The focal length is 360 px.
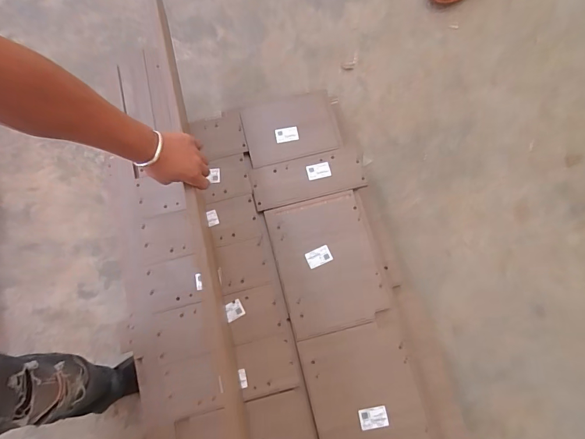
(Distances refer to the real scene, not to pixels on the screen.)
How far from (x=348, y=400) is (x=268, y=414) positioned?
17.9 centimetres

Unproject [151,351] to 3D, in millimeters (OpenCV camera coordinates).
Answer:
(-337, 315, 865)

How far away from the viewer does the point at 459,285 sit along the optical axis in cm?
112.9

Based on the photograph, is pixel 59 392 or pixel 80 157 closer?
pixel 59 392

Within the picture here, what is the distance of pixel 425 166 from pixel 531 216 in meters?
0.366

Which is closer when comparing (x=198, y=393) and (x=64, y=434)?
(x=198, y=393)

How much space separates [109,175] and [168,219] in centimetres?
29.5

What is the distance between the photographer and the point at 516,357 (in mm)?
1021

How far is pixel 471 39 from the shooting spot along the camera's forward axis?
1385 mm

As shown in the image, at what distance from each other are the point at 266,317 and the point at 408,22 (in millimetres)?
1240

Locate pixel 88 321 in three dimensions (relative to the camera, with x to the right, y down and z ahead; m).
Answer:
(-0.633, 0.315, 1.119)

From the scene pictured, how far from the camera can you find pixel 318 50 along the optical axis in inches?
54.61

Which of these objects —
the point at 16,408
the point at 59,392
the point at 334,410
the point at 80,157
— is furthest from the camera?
the point at 80,157

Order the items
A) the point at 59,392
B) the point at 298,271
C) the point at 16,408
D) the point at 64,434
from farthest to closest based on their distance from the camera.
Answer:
the point at 64,434
the point at 298,271
the point at 59,392
the point at 16,408

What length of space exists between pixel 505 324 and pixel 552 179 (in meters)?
0.506

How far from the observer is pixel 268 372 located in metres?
0.816

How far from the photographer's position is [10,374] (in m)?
0.569

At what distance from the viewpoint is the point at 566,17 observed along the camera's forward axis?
4.529 feet

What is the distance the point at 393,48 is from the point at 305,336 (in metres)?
1.118

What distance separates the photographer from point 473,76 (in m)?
1.350

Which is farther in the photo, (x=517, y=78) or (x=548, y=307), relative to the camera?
(x=517, y=78)

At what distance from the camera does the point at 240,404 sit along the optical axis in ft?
2.630

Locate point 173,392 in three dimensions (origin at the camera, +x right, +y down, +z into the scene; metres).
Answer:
(-0.268, 0.388, 0.812)
